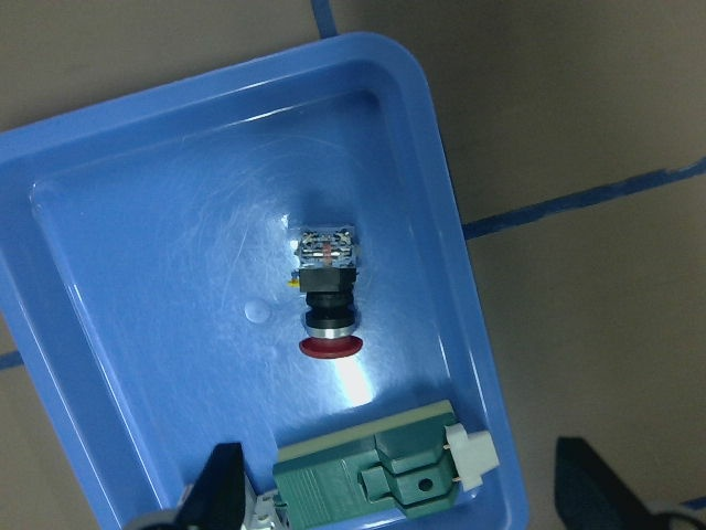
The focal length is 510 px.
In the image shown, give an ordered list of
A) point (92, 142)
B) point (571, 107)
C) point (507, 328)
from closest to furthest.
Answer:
point (92, 142), point (571, 107), point (507, 328)

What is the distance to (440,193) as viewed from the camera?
27.5 cm

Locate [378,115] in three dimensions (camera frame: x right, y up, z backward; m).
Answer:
(0.012, 0.084, -0.288)

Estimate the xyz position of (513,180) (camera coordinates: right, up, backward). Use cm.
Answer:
(9.2, 4.9, -30.2)

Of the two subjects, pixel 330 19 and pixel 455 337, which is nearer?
pixel 330 19

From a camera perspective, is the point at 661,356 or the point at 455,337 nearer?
the point at 455,337

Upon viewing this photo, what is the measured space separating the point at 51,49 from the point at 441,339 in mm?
277

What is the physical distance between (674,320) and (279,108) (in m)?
0.278

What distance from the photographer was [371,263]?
1.008 ft

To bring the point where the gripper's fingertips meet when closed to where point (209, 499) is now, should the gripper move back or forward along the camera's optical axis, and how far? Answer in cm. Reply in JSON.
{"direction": "back", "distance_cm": 4.6}

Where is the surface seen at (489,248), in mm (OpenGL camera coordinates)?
(80, 9, -311)

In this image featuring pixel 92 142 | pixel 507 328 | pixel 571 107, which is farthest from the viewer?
pixel 507 328

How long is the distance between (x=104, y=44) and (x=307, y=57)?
116 millimetres

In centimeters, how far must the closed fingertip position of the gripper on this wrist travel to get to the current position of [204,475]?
6.1

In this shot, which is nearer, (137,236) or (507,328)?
(137,236)

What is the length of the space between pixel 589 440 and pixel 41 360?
0.343 meters

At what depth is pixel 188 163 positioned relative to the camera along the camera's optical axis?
29.1cm

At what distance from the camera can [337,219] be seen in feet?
0.986

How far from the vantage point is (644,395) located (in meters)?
0.336

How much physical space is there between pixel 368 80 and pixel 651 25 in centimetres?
16.4

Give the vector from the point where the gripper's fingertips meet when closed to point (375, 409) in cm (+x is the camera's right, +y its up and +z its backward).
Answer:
(0.0, -3.5, -16.7)

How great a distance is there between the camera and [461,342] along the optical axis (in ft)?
1.000

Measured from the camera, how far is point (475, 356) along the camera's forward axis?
0.297 m

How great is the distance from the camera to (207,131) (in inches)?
11.28

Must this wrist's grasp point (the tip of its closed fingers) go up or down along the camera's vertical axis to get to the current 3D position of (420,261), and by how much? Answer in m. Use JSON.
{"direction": "up", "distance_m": 0.060}

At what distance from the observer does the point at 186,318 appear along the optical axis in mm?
311

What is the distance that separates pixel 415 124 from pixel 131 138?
5.99 inches
